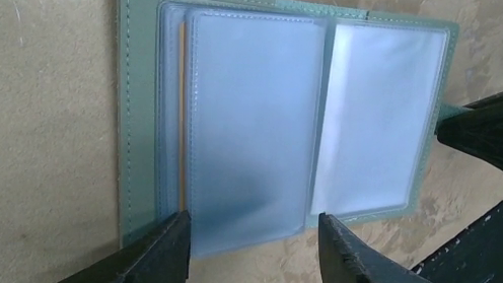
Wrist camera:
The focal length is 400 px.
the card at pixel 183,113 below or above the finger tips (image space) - Above
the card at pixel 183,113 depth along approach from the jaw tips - 2.4 centimeters
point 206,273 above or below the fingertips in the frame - Below
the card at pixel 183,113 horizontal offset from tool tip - Left: 2.4 centimeters
